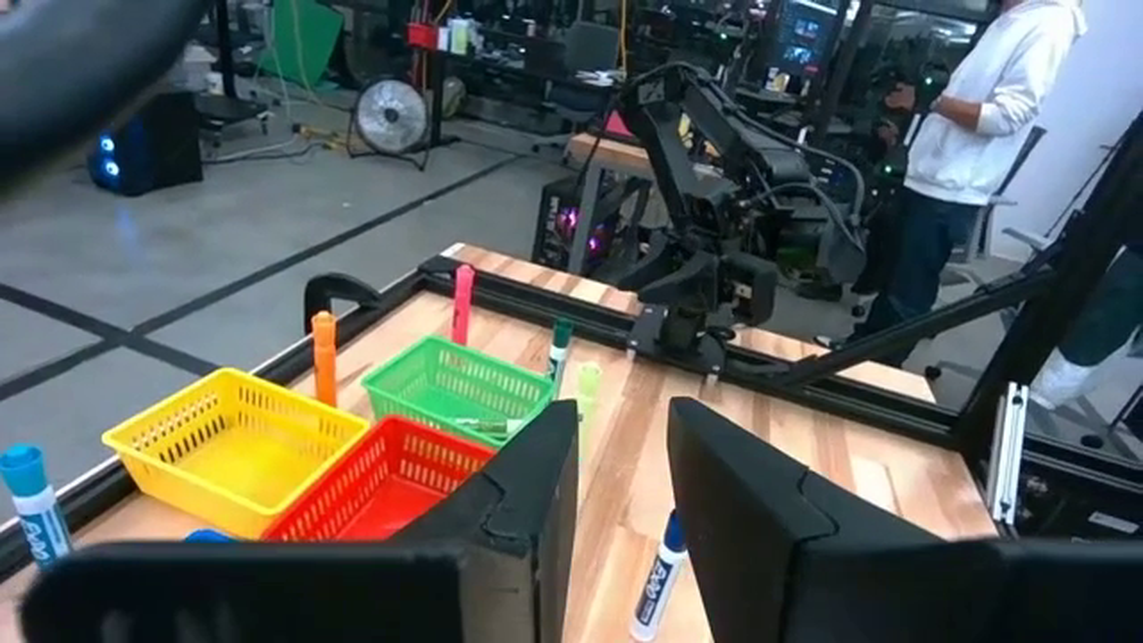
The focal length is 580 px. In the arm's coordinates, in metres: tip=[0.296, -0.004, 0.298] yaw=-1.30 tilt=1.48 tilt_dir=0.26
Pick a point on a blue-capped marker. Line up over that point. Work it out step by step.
Blue-capped marker: at (45, 517)
Going straight down, the gripper lands: below the picture
Offset right in the picture ~ -0.288 m
Offset up in the picture ~ 0.159 m
Picture right, in the arm's axes = (cos(yaw), sin(yaw)) = (cos(-1.30), sin(-1.30)) = (0.267, -0.964)
Picture up, in the arm's axes = (-sin(yaw), cos(yaw)) = (0.964, 0.267)
Move = offset right * picture right + offset up * picture up = -0.288 * (0.267, -0.964) + 0.159 * (0.964, 0.267) = (0.076, 0.320) m
New position = tip + move = (0.296, -0.004) + (0.076, 0.320) = (0.372, 0.316) m
Length of the move = sqrt(0.076**2 + 0.320**2) = 0.329 m
Lined up before moving (within 0.02 m)? 0.329 >= 0.02, so no
